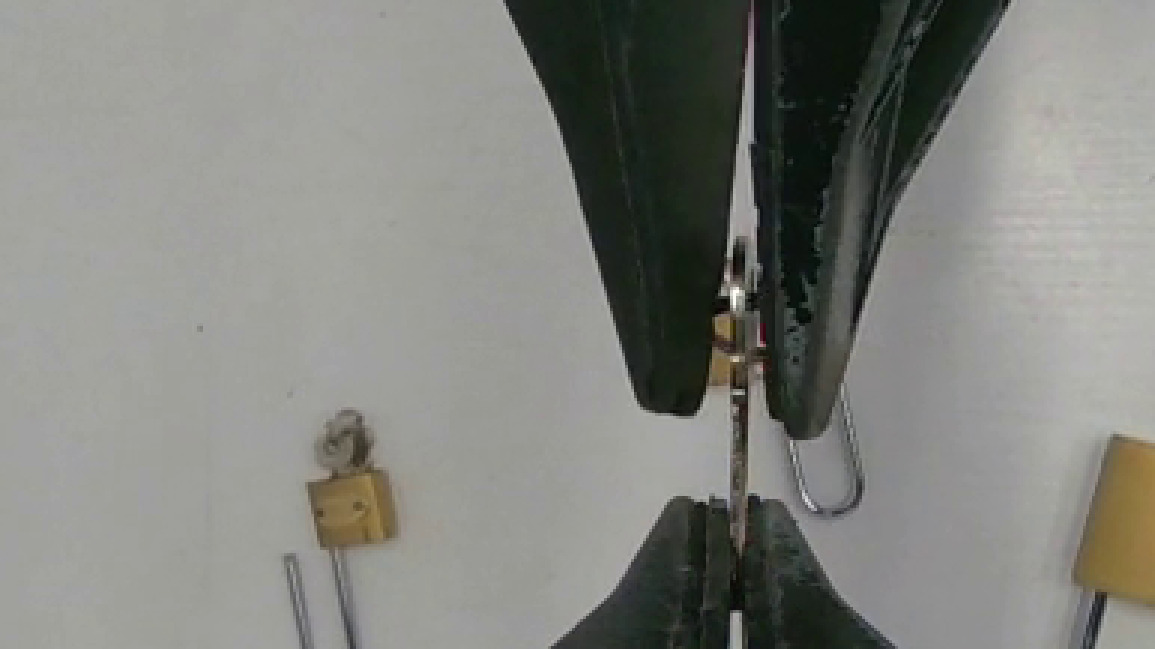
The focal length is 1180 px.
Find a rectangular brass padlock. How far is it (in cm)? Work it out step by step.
Position in the image: (354, 506)
Opposite edges: (316, 517), (392, 501)
Size in pixels = sqrt((392 - 316)**2 + (517 - 501)**2) = 78 px
True size ~ 3.0 cm
Depth = focal length * true size / size in pixels = 1180 * 3.0 / 78 = 45.4 cm
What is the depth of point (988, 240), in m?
0.39
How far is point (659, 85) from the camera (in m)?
0.11
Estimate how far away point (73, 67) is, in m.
0.45
